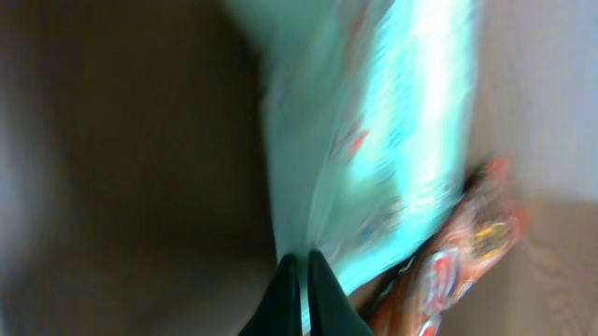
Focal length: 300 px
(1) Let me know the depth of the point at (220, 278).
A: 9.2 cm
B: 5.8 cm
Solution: A
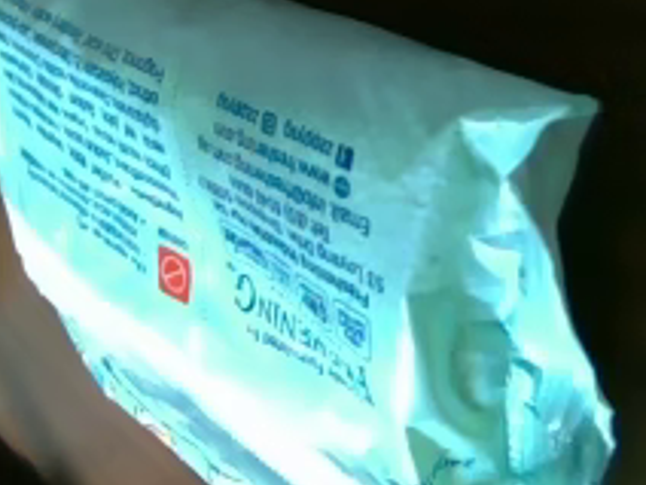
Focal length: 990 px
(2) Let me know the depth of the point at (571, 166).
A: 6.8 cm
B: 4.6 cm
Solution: A
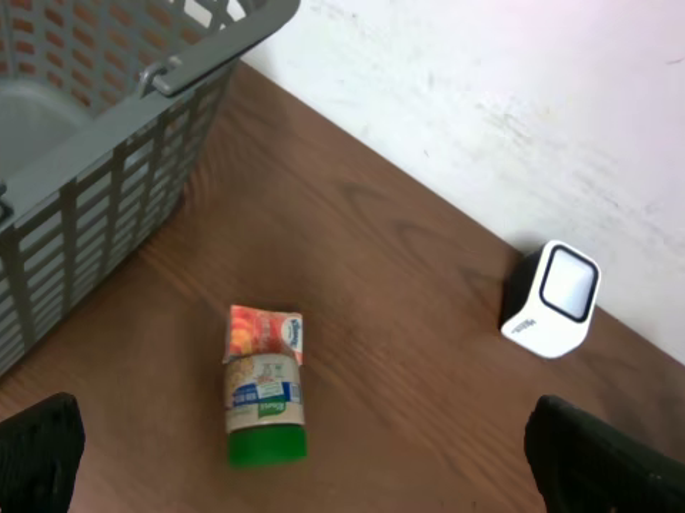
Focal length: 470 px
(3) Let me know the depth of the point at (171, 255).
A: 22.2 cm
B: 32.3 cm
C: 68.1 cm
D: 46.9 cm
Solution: D
